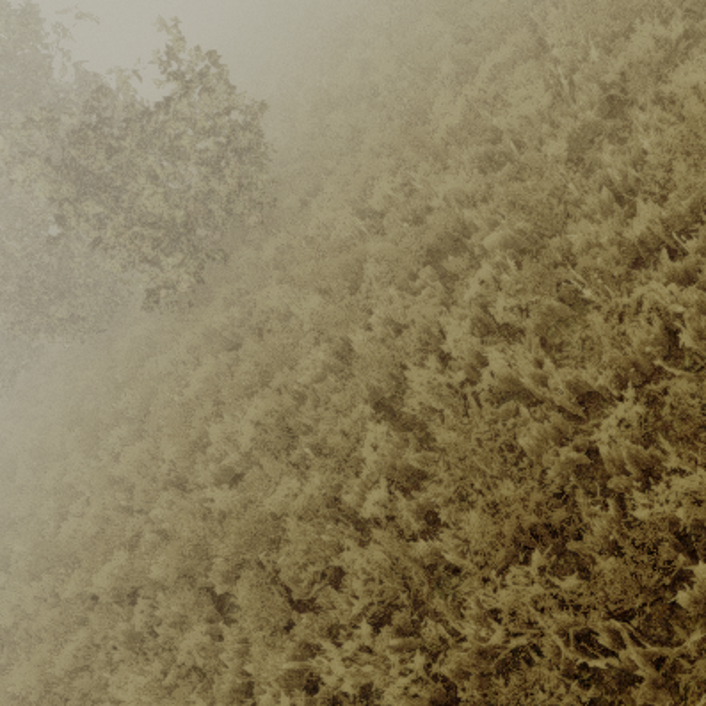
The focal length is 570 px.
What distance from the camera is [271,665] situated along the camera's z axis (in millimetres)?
4847

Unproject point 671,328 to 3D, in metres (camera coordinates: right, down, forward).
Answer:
(2.36, -0.18, 4.21)

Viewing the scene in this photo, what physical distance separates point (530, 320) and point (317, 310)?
10.2 ft

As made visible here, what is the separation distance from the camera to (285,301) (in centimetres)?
817

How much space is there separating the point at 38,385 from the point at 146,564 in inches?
440

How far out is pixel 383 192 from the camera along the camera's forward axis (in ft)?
25.0

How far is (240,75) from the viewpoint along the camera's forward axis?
70.9ft

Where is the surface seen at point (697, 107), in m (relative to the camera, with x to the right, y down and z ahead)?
(2.65, -1.88, 4.37)

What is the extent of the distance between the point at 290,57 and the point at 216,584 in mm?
15347

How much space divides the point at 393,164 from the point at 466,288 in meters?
3.03

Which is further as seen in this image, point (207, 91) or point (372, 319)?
point (207, 91)

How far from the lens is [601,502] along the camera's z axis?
149 inches

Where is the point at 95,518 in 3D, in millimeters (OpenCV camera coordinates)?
(-4125, 2645, 9103)

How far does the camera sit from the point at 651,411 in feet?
12.1

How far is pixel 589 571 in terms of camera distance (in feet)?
12.2

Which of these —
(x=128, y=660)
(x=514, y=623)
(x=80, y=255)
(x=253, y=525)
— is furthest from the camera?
(x=80, y=255)

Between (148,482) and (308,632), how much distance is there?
15.2 ft

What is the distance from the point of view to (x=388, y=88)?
9.98 metres

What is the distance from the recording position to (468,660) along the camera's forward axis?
12.0 feet

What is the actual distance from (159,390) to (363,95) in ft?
22.1

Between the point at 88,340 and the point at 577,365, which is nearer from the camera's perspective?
the point at 577,365

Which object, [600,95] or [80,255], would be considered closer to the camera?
[600,95]

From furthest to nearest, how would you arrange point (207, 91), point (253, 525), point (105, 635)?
point (207, 91), point (105, 635), point (253, 525)
